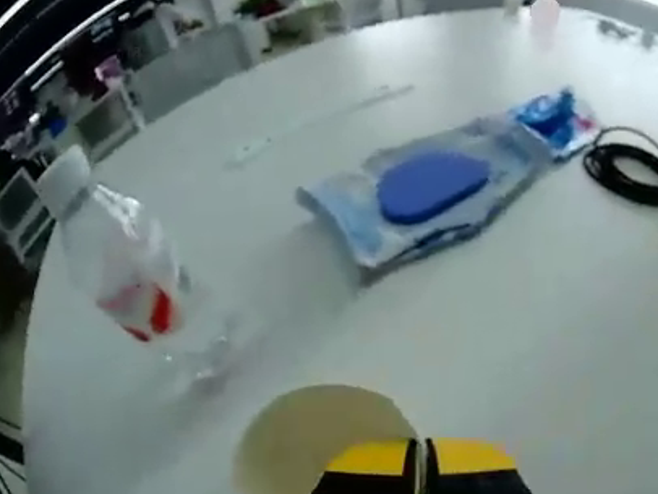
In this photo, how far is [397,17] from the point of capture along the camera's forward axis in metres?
2.490

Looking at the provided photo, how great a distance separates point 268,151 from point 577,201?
1.213 ft

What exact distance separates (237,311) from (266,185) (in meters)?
0.167

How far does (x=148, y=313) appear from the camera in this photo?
0.172 meters

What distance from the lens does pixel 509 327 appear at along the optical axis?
191mm

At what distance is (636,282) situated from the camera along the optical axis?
177mm

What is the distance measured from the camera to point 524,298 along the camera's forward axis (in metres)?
0.201

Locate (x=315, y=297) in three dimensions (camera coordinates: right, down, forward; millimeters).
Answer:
(-11, 37, 255)

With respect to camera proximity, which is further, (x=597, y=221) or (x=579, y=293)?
(x=597, y=221)

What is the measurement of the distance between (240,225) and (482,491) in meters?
0.322

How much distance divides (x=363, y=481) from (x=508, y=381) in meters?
0.132

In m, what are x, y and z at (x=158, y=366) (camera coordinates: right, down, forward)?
(-0.153, 0.094, 0.258)

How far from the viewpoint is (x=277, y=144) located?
17.80 inches

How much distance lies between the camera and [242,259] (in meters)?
0.309

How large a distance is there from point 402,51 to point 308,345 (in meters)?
0.681

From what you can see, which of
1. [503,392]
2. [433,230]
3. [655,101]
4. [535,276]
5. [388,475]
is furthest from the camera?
[655,101]

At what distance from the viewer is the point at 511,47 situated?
59.3 centimetres

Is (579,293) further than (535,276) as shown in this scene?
No

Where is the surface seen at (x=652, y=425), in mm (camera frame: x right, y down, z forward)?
(183, 101, 112)

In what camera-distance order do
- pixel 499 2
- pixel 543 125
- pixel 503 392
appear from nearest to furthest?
pixel 503 392
pixel 543 125
pixel 499 2

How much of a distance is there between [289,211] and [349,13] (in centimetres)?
284.8

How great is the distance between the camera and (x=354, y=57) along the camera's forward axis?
27.38 inches

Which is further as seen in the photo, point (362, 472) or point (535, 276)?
point (535, 276)
